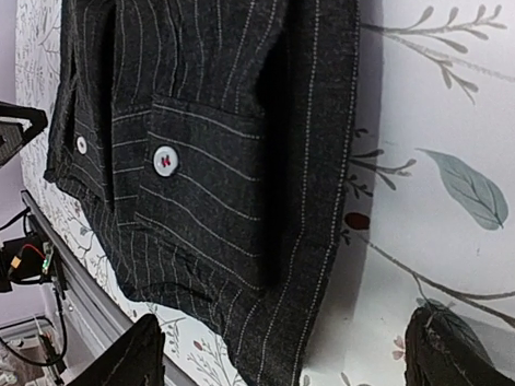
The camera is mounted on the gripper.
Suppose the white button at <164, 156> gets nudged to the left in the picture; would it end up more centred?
no
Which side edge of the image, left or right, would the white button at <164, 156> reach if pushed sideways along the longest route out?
right
